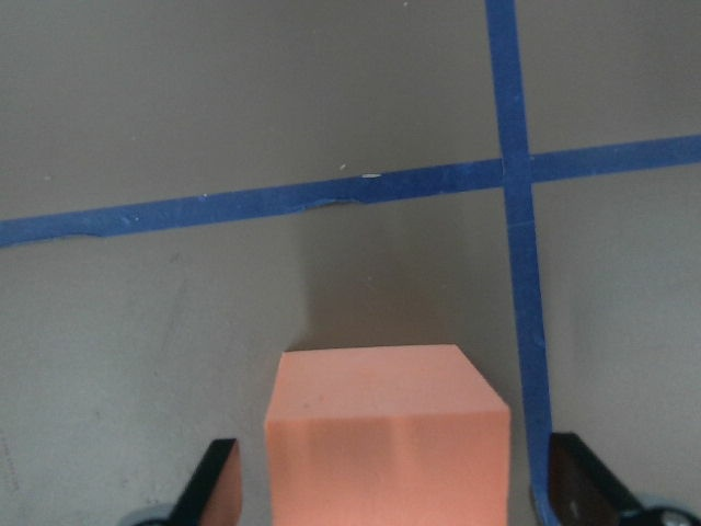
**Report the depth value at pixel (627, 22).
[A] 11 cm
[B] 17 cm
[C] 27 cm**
[B] 17 cm

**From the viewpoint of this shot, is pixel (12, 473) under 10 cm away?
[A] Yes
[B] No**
[B] No

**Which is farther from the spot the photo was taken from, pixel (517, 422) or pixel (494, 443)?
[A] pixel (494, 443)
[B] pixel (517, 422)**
[B] pixel (517, 422)

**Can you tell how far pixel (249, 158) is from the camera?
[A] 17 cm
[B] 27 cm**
[A] 17 cm

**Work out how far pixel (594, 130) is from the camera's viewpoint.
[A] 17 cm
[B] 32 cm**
[A] 17 cm

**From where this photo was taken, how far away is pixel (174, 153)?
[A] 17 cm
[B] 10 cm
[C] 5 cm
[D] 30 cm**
[A] 17 cm

